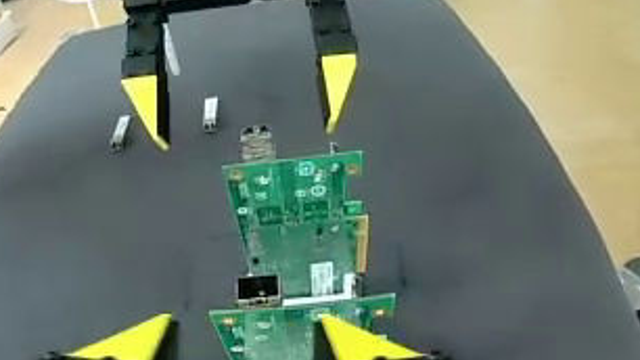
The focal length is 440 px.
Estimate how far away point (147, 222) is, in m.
0.385
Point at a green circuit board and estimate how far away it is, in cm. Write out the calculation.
Position in the image: (300, 222)
Edges: (239, 233), (366, 220)
Apparent size = sqrt((366 - 239)^2 + (233 - 220)^2) = 128 px
Real size: about 6.6 cm
Distance = focal length * real size / apparent size = 440 * 6.6 / 128 = 22.7 cm
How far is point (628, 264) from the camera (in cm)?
97.0
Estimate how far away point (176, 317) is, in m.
0.309
